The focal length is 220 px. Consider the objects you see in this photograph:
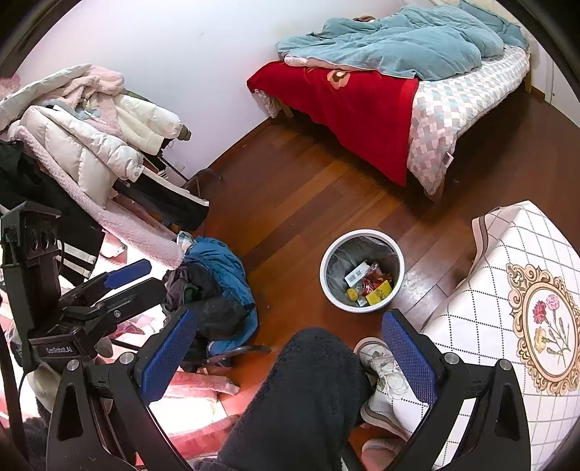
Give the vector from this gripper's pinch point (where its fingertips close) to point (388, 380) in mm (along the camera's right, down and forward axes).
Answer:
(171, 194, 175)

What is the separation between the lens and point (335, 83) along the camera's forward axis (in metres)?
0.750

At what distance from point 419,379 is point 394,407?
1.080 ft

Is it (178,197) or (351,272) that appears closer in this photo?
(351,272)

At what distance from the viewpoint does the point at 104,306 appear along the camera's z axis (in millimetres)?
94

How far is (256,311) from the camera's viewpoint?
0.910m

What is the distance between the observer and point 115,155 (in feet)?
1.508

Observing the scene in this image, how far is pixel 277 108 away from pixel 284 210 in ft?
3.283

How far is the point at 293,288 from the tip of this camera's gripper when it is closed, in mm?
829

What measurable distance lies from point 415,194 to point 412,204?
59 millimetres

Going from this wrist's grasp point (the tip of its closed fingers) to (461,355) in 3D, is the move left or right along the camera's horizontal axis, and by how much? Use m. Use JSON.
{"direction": "right", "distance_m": 0.295}

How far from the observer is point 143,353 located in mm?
72

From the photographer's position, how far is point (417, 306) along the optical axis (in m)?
0.690

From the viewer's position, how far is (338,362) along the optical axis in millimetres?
334

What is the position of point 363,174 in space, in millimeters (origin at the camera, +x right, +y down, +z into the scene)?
(384, -367, 1048)

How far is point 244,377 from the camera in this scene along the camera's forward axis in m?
0.843

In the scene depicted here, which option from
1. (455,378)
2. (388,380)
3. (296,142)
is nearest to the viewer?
(455,378)

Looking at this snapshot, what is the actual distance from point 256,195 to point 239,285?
62.1 cm

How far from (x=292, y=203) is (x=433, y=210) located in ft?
2.319

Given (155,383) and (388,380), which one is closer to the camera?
(155,383)

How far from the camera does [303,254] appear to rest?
1.000 metres

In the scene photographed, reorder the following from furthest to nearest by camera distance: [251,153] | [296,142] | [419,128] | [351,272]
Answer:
[251,153] → [296,142] → [351,272] → [419,128]

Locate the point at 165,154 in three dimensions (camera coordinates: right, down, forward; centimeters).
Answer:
(-94.1, -70.5, 142.2)

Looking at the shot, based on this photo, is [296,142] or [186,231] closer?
[186,231]

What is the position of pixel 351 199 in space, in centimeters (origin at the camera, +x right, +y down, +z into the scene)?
(30.0, -22.1, 101.6)

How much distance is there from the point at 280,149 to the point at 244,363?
4.345ft

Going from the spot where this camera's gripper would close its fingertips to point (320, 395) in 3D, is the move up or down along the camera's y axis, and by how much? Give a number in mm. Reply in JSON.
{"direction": "down", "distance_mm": 195}
